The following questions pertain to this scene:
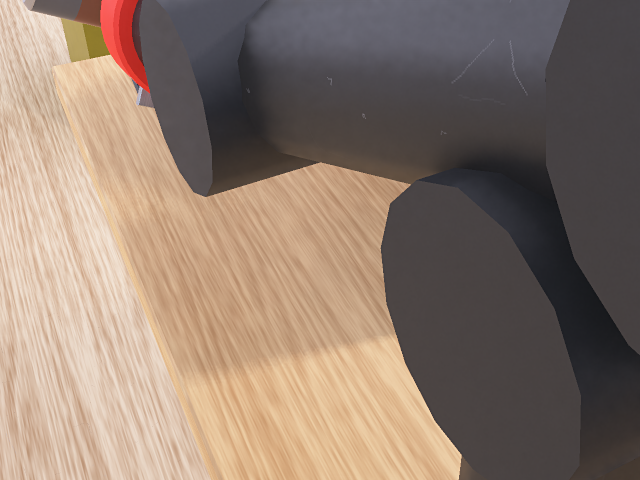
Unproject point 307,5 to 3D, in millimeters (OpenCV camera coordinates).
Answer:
(-4, -76, 276)

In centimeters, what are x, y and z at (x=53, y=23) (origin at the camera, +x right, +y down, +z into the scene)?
(-88.2, -71.6, 280.2)

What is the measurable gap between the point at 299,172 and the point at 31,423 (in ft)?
3.43

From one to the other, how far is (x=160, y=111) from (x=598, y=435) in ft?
0.81

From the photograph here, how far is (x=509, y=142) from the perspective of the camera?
0.18m

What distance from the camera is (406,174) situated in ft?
0.77

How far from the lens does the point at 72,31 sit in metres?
2.28

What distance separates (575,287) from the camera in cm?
16.8

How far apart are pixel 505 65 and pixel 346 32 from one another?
2.94 inches

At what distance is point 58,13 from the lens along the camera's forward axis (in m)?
0.57

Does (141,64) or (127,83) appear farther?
(127,83)

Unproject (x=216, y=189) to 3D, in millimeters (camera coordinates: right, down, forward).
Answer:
(-41, -20, 332)

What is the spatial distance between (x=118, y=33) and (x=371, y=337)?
21.6 cm

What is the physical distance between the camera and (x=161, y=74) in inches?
13.42

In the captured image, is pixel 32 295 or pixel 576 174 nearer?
pixel 576 174

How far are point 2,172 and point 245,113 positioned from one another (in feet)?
6.40

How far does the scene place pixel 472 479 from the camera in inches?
10.02

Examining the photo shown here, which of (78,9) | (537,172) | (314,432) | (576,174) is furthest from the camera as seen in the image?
(78,9)

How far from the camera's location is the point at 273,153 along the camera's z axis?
1.064 ft

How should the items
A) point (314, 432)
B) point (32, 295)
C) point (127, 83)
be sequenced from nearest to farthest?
1. point (314, 432)
2. point (127, 83)
3. point (32, 295)

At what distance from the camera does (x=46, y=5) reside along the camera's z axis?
563 millimetres

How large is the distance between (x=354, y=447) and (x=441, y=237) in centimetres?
24.9
